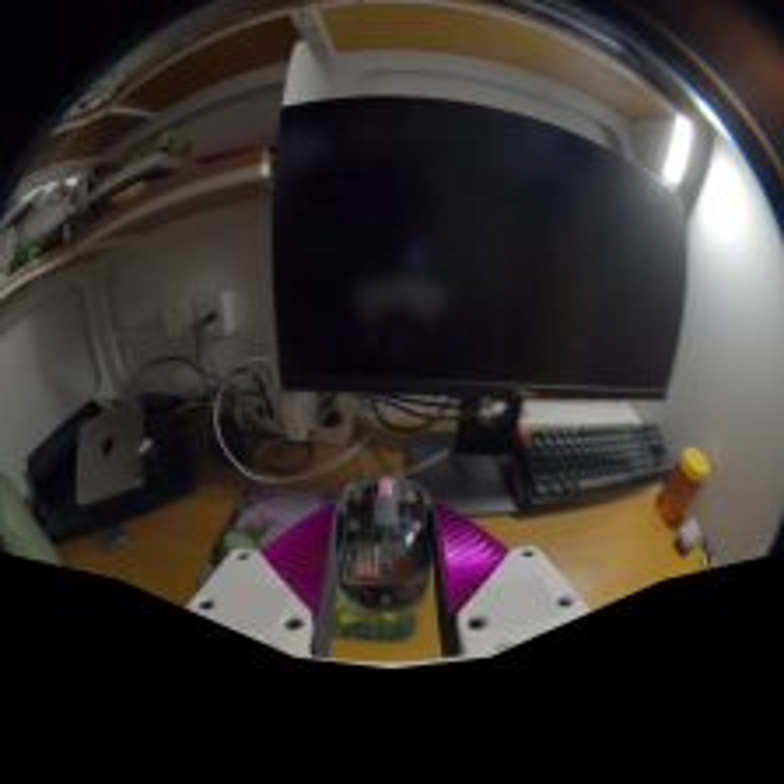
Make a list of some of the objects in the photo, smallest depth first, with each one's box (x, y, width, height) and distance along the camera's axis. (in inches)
black computer monitor: [273, 98, 413, 301]; 10.5 in
black keyboard: [514, 424, 158, 84]; 15.7 in
white wall outlet: [189, 290, 49, 46]; 20.1 in
white wall outlet: [164, 298, 28, 42]; 20.1 in

